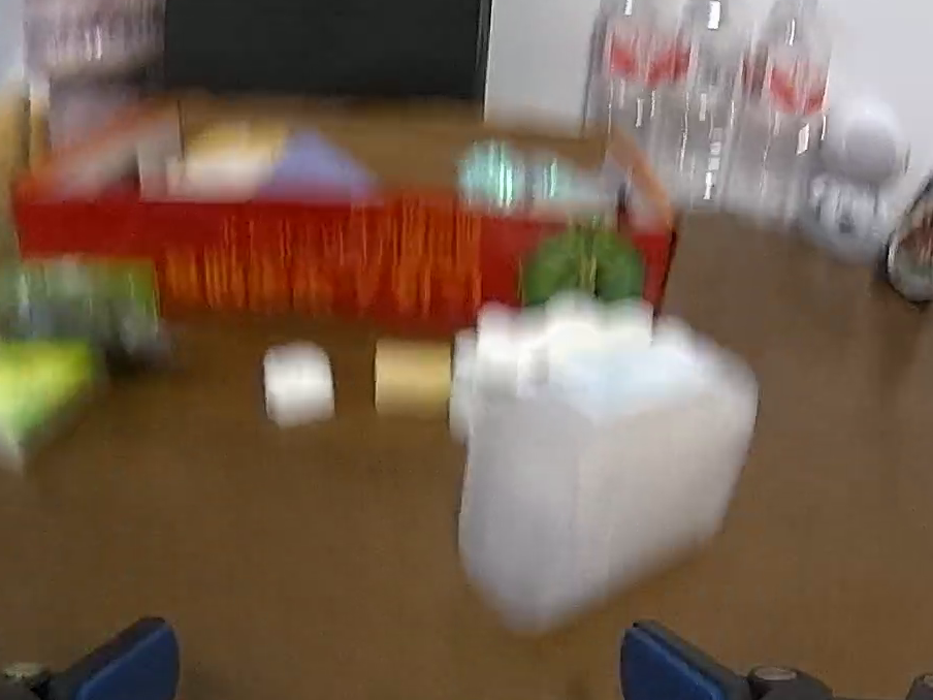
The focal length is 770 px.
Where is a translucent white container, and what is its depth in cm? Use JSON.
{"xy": [596, 468], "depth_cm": 18.9}
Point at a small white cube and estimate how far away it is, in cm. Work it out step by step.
Pixel: (299, 381)
Opposite edges: (263, 388), (334, 380)
Span in the image = √((334 − 263)² + (388 − 380)²) = 71 px
True span ≈ 2.9 cm
Distance = focal length × true span ÷ span in the image = 770 × 2.9 ÷ 71 = 31.5 cm
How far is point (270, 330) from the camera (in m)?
0.36
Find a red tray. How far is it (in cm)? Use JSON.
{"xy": [339, 250], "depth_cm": 33.9}
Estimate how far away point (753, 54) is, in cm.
52.3
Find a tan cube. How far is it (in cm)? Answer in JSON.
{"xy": [414, 376], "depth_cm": 31.3}
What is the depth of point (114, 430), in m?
0.29
